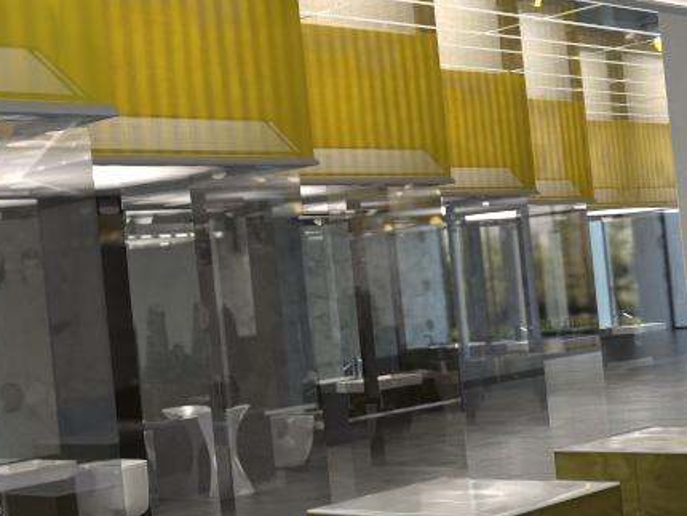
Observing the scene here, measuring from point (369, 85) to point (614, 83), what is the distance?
1004cm

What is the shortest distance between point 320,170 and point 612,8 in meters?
4.80

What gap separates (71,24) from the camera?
29.7ft

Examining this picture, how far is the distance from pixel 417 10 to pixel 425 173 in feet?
7.65

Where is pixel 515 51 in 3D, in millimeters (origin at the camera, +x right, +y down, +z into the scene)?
(2474, -3106, 21861)

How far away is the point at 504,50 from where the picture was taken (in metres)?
21.6

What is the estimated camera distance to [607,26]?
20555 mm

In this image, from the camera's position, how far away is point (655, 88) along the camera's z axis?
28454 millimetres

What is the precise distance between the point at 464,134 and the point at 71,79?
46.1 feet

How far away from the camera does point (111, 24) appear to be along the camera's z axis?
486 inches

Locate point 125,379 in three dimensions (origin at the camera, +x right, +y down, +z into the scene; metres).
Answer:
(-2.60, 1.45, 16.20)

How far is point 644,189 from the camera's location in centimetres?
3418

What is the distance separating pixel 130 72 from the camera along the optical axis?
40.9ft

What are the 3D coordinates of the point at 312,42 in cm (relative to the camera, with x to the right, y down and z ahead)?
(-42, -265, 1720)

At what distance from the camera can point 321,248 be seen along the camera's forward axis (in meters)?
23.2

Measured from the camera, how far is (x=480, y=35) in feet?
65.5
